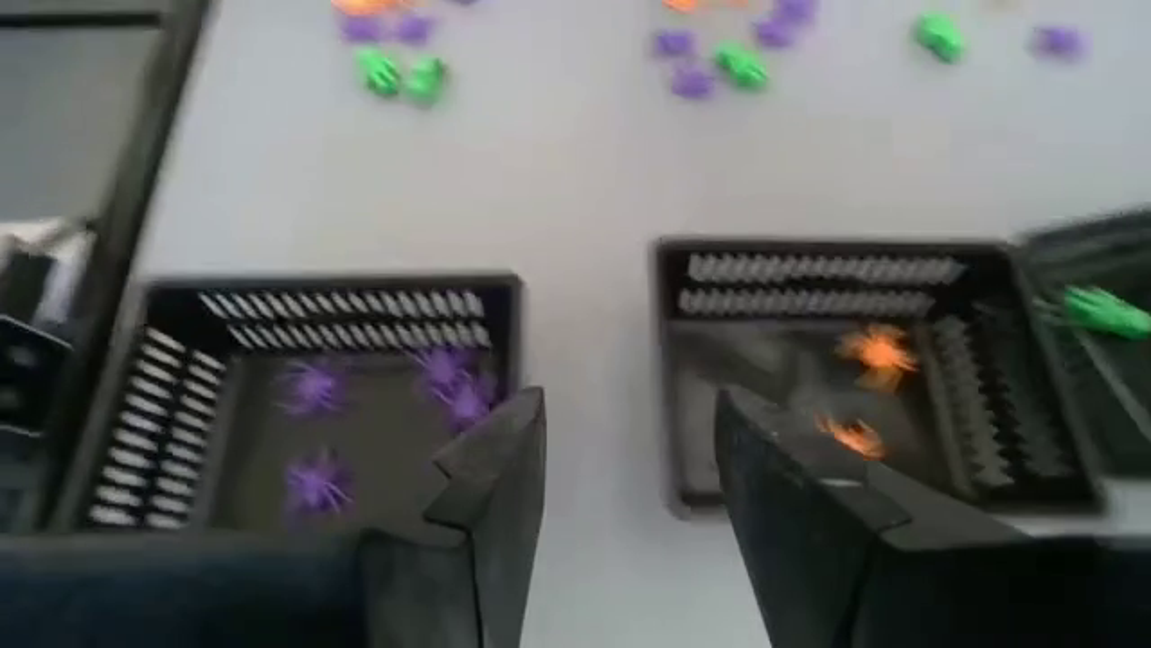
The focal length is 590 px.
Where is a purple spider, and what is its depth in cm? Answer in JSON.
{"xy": [317, 477], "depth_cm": 25.1}
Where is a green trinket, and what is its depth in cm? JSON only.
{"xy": [378, 65], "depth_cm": 34.8}
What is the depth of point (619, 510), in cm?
25.0
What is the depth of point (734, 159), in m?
0.333
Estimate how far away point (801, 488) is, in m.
0.073
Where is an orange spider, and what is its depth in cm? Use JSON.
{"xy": [873, 348], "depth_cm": 27.6}
